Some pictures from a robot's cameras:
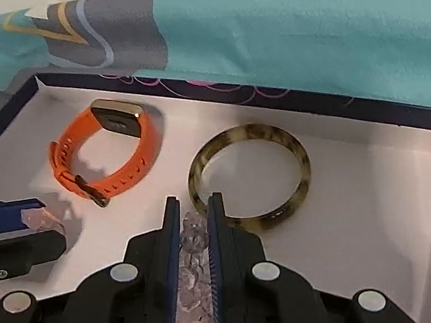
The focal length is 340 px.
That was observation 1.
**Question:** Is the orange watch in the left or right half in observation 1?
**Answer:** left

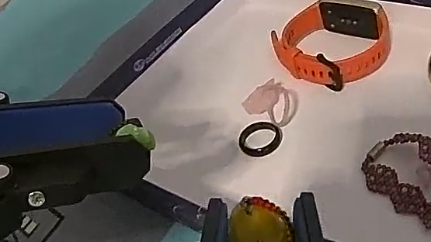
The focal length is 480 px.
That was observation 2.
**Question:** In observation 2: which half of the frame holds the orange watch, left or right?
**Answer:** right

